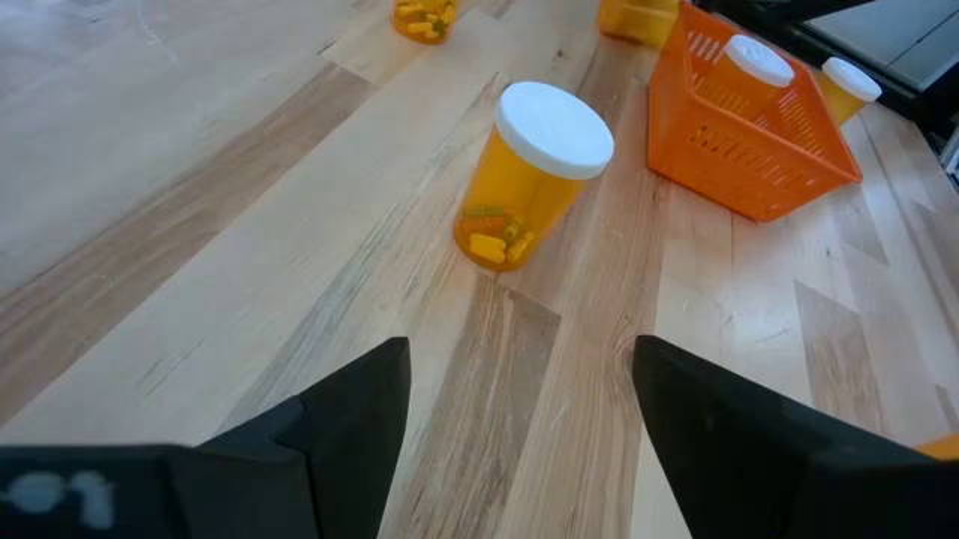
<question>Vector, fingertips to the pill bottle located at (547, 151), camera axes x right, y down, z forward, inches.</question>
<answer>[0.4, -2.3, 2.0]</answer>
